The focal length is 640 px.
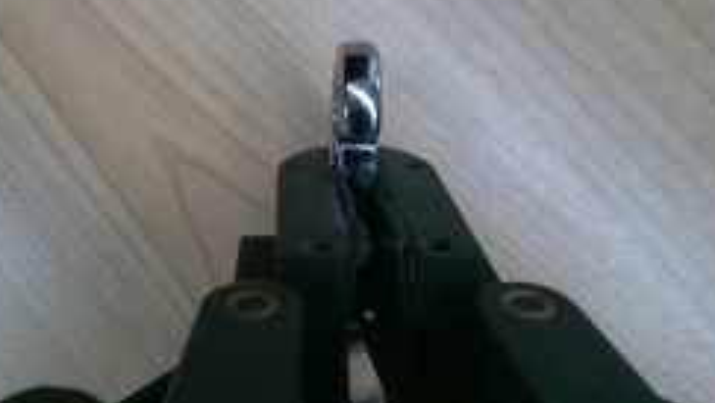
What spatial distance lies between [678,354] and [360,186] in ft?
0.24

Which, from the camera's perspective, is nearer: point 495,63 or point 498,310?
point 498,310

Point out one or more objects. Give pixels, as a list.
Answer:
- small shiny metal ring (357, 101)

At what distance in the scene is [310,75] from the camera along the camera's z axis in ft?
0.41

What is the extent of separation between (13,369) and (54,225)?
29 millimetres

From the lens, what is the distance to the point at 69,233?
0.12 meters

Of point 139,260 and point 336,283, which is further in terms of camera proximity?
point 139,260

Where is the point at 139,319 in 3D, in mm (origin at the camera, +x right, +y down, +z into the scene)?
(-42, 23, 121)

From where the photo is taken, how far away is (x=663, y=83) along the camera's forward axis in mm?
129

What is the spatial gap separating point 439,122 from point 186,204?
0.170 ft

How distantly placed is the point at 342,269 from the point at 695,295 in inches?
3.25

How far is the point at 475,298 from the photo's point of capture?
0.07 metres

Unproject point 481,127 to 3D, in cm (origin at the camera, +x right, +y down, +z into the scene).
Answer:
(2.4, -1.4, 12.7)

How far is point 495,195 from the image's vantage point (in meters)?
0.13

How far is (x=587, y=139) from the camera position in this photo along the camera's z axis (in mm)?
128

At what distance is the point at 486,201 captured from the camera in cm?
12.6

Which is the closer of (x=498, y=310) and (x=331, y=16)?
(x=498, y=310)

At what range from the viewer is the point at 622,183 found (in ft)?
0.42
